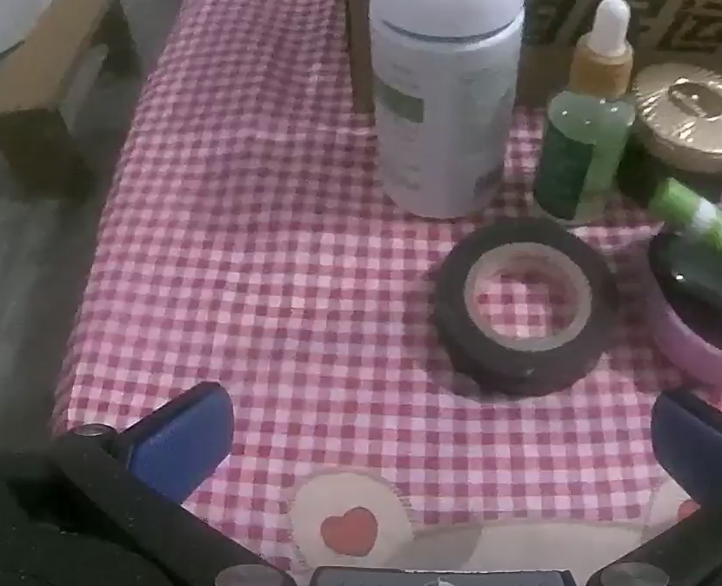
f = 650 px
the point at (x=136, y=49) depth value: 956 mm
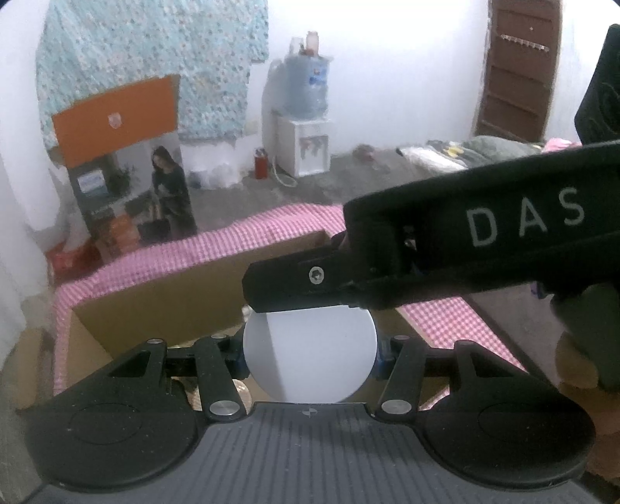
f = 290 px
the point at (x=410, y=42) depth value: 1593 mm
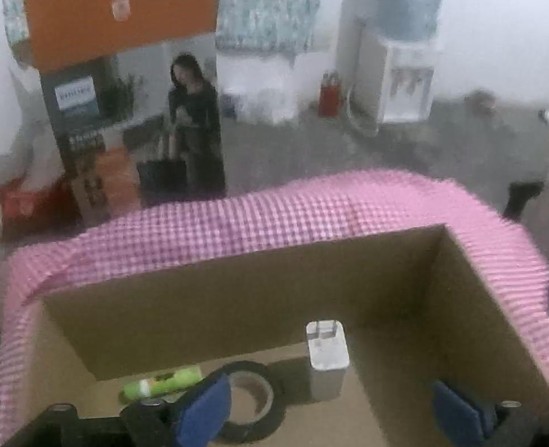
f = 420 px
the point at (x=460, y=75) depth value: 1729 mm
